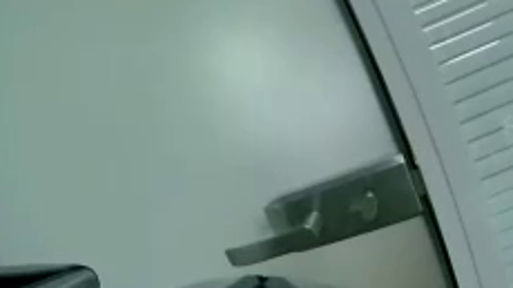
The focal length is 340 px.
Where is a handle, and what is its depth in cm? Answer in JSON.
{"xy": [337, 210], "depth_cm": 35.8}
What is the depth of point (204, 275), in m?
0.43
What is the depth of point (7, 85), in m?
0.53
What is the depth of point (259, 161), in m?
0.40
